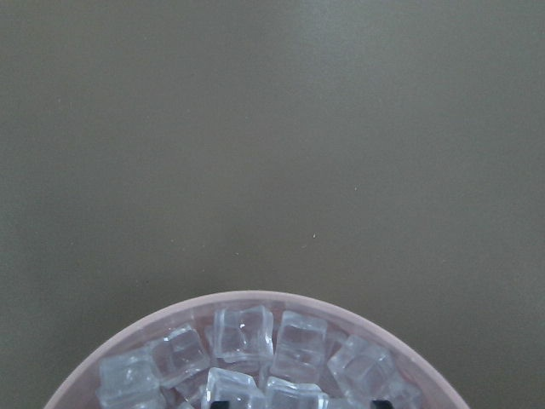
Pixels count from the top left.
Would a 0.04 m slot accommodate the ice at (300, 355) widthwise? yes
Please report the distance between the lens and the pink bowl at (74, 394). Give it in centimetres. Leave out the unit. 16.5
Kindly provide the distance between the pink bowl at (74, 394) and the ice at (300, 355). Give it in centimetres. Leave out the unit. 9.7
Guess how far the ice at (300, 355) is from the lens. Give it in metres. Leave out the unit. 0.181
